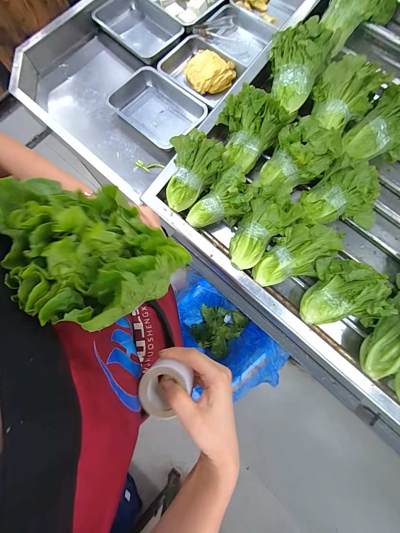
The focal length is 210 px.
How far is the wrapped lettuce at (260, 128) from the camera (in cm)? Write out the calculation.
Edge pixels: (277, 101), (225, 163)
True span ≈ 19.7 cm
Span in the image = √((277 − 225)² + (163 − 101)²) = 81 px
Depth = focal length × true span ÷ span in the image = 210 × 19.7 ÷ 81 = 51.1 cm
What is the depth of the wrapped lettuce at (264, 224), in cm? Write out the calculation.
Edge pixels: (291, 192), (230, 259)
True span ≈ 21.3 cm
Span in the image = √((291 − 230)² + (259 − 192)²) = 91 px
Depth = focal length × true span ÷ span in the image = 210 × 21.3 ÷ 91 = 49.2 cm
